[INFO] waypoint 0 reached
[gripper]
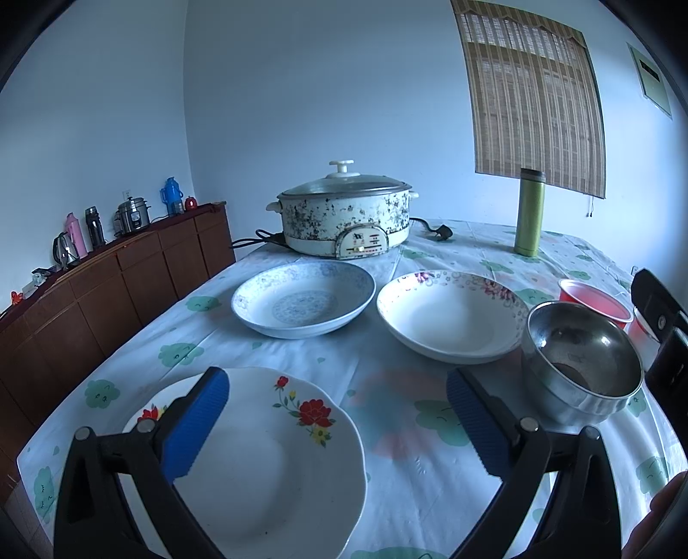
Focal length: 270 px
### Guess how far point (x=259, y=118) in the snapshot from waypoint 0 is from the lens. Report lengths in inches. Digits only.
69.6

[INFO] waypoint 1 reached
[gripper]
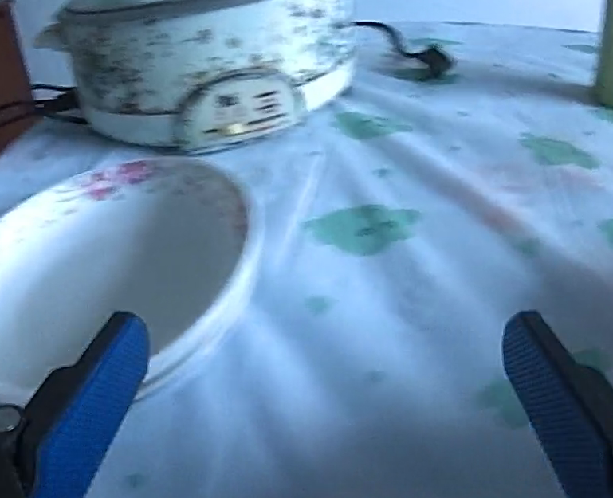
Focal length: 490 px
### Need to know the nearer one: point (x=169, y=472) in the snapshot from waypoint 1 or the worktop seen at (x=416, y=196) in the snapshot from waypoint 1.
point (x=169, y=472) in the snapshot from waypoint 1

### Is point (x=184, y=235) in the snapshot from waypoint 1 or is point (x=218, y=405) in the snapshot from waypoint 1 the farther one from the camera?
point (x=184, y=235) in the snapshot from waypoint 1

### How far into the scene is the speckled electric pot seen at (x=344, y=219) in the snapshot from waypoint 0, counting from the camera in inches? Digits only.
17.2

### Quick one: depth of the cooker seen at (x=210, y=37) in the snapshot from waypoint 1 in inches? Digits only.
12.3

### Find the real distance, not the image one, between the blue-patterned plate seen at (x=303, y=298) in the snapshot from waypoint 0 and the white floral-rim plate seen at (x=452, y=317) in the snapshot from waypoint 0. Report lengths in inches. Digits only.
7.5

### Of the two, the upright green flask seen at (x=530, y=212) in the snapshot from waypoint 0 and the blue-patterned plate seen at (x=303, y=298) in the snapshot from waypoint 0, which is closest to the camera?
blue-patterned plate

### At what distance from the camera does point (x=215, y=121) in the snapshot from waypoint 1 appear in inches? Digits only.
13.7

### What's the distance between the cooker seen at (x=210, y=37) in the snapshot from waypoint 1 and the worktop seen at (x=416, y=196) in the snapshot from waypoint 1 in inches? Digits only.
7.0

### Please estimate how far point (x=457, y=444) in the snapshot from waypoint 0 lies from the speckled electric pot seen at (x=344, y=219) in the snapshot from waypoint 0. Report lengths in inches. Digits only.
14.8

